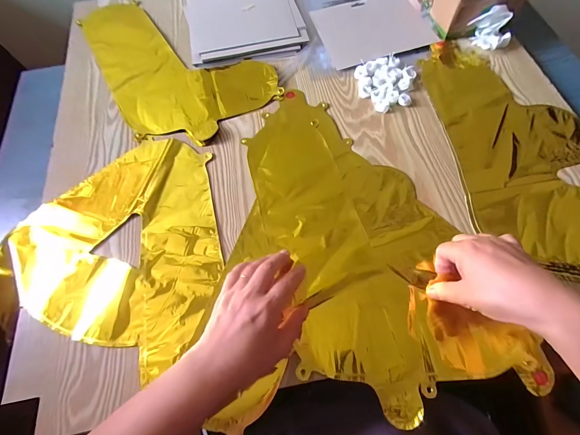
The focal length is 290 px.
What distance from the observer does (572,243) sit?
34.5cm

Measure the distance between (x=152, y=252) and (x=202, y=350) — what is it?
17.2 cm

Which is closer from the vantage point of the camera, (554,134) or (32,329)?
(32,329)

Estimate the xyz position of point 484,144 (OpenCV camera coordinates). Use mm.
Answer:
(283, -106, 410)

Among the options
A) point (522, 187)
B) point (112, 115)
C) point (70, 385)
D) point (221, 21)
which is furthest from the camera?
point (221, 21)

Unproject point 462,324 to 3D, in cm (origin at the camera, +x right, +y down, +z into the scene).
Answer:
(19.4, 11.9, 31.9)

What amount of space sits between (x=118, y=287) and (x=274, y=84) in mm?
380

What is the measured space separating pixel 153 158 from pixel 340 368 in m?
0.389

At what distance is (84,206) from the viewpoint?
426 mm

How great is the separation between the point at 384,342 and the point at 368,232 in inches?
5.16

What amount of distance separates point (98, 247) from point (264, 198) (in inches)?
9.09

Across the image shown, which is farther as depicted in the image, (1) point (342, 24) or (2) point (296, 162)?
(1) point (342, 24)

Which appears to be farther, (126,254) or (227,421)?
(126,254)

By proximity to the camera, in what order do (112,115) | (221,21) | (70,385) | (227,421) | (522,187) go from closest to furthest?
1. (227,421)
2. (70,385)
3. (522,187)
4. (112,115)
5. (221,21)

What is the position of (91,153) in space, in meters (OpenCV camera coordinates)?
(-0.312, -0.101, 0.478)

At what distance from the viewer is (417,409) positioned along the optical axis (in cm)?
28.8

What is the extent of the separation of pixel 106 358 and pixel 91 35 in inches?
23.45

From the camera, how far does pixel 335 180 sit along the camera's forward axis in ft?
1.348

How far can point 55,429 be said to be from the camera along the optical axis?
322 millimetres

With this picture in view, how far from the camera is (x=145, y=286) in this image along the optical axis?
0.372m

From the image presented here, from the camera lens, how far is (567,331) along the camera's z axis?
0.689 feet

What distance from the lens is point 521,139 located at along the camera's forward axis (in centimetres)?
40.7

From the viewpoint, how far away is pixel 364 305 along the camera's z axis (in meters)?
0.336
